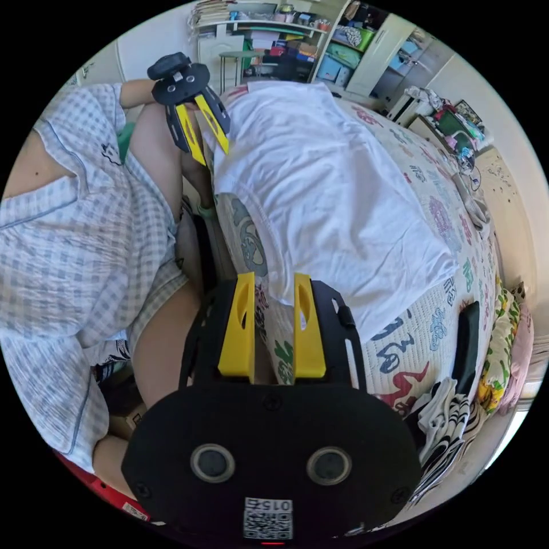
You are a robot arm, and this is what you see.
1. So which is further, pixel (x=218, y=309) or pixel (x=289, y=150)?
pixel (x=289, y=150)
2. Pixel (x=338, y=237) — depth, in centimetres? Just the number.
17.3
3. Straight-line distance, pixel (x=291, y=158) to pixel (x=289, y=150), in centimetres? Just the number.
1.6
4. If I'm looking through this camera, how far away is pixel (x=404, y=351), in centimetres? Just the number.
17.8
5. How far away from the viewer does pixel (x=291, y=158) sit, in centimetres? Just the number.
17.5
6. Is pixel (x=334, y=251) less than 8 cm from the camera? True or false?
false
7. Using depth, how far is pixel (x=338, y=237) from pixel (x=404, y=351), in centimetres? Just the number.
19.5
